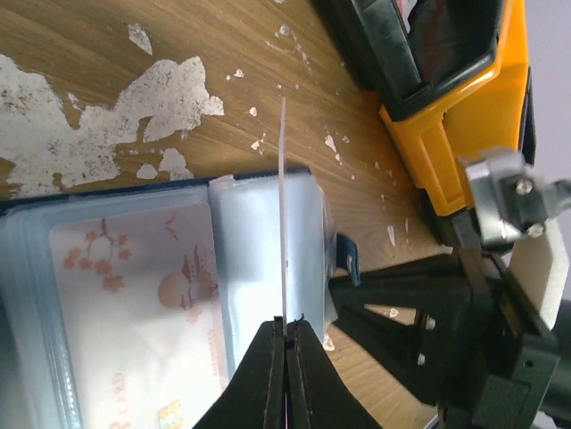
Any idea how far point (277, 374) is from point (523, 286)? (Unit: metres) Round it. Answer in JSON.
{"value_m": 0.15}
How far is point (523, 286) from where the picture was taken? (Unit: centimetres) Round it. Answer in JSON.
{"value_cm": 16}
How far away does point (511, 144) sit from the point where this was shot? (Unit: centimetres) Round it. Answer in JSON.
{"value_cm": 30}
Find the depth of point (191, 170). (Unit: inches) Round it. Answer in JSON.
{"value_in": 6}
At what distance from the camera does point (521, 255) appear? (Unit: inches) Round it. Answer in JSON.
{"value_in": 6}
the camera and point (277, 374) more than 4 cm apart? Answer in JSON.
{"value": true}
